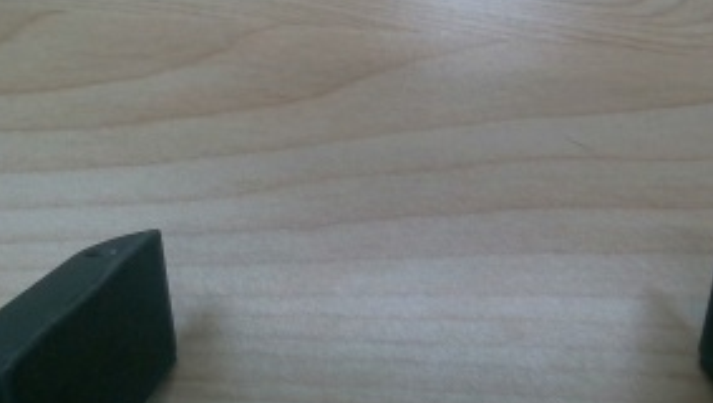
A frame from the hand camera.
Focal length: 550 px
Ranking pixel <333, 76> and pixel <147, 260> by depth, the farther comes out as pixel <333, 76>.
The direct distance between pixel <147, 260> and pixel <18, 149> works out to 6.3 centimetres.
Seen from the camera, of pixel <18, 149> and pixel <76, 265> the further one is pixel <18, 149>.
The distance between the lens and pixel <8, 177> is 11.7 centimetres.
